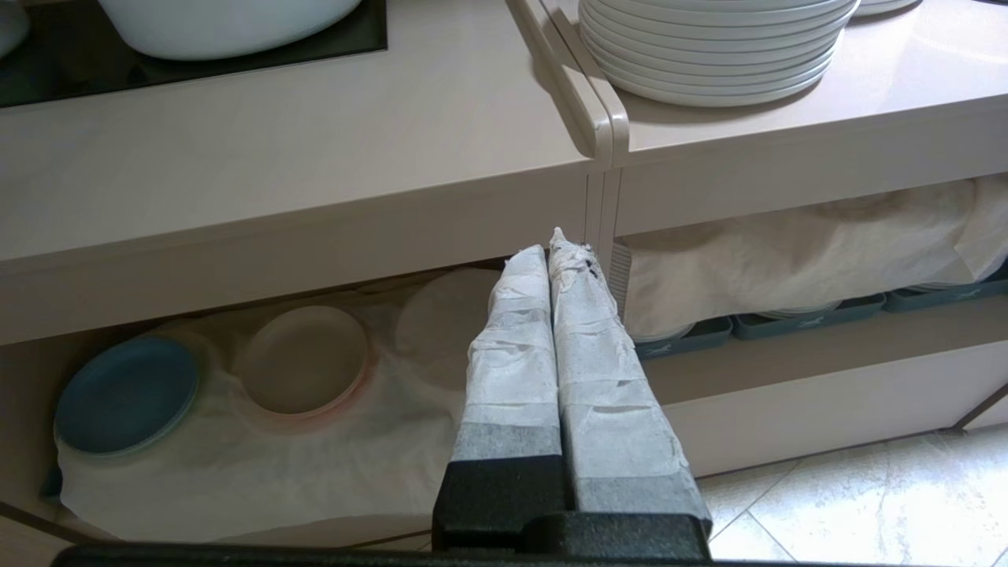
The beige-pink plate near column 308, row 358 is the destination. Which way should the blue plate near column 126, row 394 be pushed: left or right?
Answer: right
Hey, quick question: would the beige-pink plate near column 308, row 358 be narrow enough for the gripper if the fingers open to 10 in? True or false?
Answer: true
